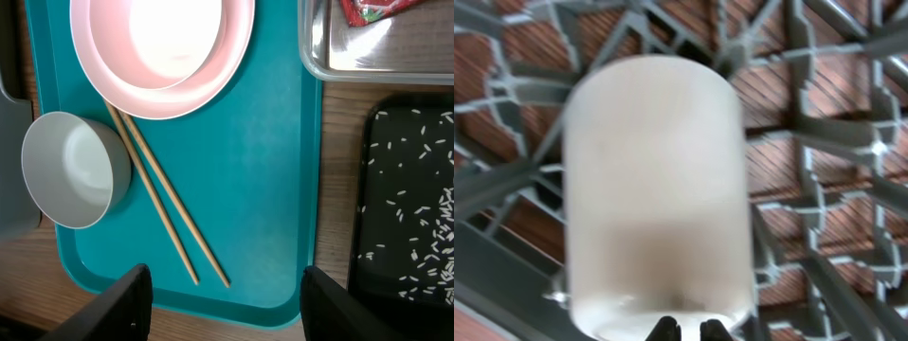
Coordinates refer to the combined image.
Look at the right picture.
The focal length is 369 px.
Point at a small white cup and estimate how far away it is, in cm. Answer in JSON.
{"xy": [658, 204], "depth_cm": 10.9}
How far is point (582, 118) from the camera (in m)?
0.12
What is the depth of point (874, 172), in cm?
19.8
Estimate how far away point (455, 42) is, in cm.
19.1
